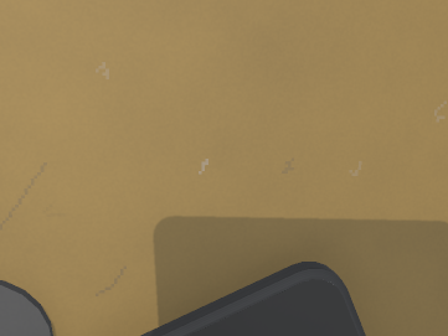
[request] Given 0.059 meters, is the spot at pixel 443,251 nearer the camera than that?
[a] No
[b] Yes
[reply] [a] No
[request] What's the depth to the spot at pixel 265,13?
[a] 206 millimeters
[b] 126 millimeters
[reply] [b] 126 millimeters
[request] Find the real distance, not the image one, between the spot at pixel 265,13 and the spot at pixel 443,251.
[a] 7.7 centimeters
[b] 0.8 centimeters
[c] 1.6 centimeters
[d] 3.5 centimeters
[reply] [a] 7.7 centimeters
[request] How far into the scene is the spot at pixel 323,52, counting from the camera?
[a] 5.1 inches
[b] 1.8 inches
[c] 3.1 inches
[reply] [a] 5.1 inches
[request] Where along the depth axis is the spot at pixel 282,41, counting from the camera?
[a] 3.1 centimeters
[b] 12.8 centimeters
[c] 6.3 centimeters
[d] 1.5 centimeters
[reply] [b] 12.8 centimeters
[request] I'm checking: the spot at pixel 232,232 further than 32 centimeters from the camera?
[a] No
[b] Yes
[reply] [a] No
